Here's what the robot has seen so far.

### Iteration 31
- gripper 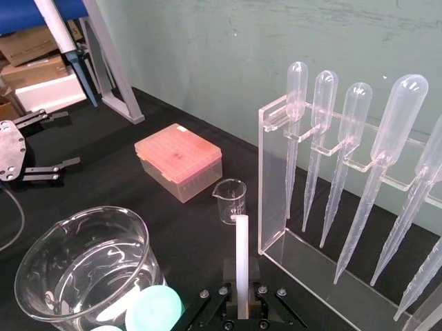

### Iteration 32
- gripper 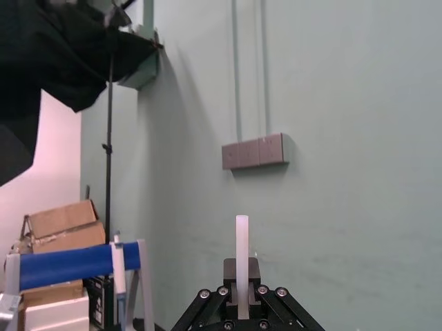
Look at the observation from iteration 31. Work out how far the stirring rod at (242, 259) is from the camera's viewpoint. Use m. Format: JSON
{"answer_m": 0.150}
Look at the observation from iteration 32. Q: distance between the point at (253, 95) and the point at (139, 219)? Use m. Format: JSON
{"answer_m": 0.988}

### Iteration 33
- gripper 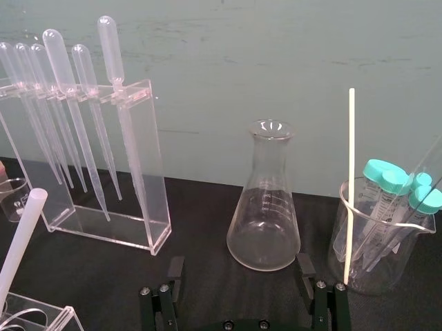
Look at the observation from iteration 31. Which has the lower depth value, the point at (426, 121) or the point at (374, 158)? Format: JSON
{"answer": "point at (374, 158)"}
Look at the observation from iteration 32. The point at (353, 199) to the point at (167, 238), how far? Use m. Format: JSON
{"answer_m": 0.902}
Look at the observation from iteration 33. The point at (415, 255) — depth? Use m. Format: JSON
{"answer_m": 0.304}
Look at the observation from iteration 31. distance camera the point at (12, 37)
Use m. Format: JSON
{"answer_m": 1.354}
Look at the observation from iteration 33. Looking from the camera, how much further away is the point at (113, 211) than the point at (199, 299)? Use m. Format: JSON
{"answer_m": 0.120}
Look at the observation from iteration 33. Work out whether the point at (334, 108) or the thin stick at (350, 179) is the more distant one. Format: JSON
{"answer": "point at (334, 108)"}
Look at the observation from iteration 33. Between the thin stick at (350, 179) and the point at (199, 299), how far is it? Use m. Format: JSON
{"answer_m": 0.189}
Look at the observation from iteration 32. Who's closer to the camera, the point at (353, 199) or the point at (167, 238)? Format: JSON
{"answer": "point at (353, 199)"}
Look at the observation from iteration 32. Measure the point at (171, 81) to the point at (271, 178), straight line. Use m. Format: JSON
{"answer_m": 0.774}
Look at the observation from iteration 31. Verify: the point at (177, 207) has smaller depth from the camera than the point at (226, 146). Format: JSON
{"answer": true}
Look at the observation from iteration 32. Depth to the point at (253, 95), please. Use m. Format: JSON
{"answer_m": 0.925}
